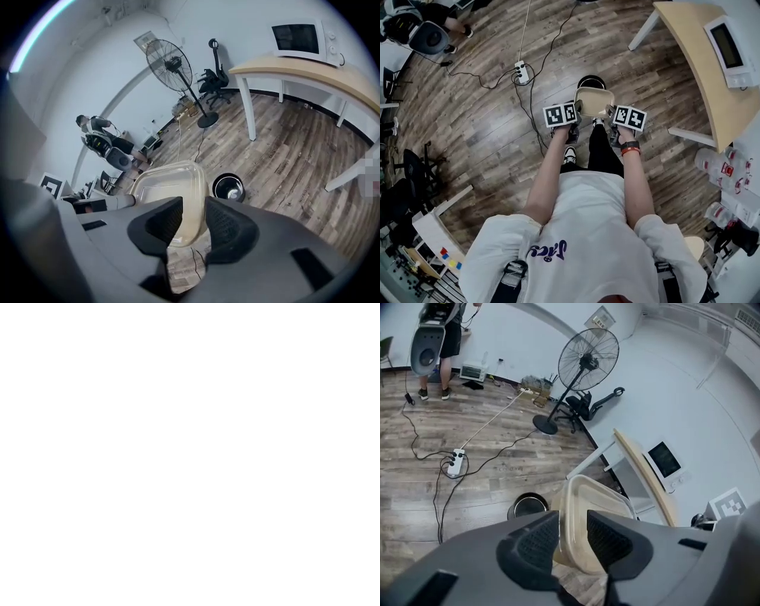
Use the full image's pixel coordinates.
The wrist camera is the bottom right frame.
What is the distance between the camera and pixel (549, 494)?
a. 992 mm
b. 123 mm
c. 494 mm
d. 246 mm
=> a
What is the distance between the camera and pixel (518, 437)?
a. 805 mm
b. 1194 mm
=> b
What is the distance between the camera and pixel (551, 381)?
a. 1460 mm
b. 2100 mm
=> b
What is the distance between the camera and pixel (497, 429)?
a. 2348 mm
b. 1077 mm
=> b
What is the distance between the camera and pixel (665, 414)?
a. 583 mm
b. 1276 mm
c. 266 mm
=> b
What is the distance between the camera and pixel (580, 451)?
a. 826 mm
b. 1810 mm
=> b
